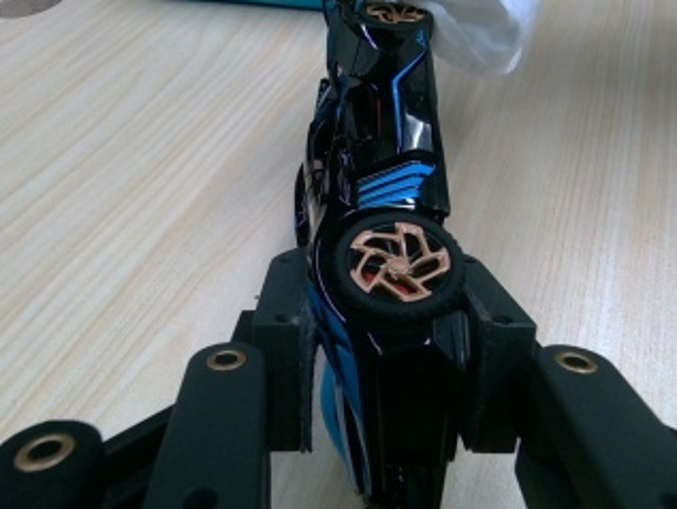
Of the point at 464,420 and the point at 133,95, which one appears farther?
the point at 133,95

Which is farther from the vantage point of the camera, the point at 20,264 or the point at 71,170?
the point at 71,170

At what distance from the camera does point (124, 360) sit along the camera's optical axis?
0.143 metres

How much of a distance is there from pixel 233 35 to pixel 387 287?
0.241 m

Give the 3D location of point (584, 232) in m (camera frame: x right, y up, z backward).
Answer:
(0.085, 0.008, -0.160)

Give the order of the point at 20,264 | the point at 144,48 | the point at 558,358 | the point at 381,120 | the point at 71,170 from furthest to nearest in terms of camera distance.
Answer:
1. the point at 144,48
2. the point at 71,170
3. the point at 20,264
4. the point at 381,120
5. the point at 558,358

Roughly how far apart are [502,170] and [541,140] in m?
0.025

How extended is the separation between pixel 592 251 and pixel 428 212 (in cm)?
10.0

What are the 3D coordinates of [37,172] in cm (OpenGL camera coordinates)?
(-13.4, 3.7, -20.3)

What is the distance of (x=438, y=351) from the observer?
71 mm

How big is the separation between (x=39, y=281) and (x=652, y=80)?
0.879ft

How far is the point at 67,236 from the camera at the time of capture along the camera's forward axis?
17.7 cm

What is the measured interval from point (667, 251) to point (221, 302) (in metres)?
0.148

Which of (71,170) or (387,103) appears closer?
(387,103)

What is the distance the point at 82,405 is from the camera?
135mm

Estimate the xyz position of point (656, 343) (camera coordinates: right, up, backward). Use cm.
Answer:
(9.2, -2.6, -13.4)

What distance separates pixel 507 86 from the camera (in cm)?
21.4

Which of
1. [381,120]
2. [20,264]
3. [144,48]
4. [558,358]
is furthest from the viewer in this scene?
[144,48]

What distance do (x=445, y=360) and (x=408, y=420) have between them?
0.012 m

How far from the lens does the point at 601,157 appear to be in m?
0.182

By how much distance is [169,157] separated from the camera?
0.202 meters

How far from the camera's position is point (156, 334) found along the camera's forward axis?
0.147 m

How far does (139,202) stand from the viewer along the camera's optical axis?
186 mm
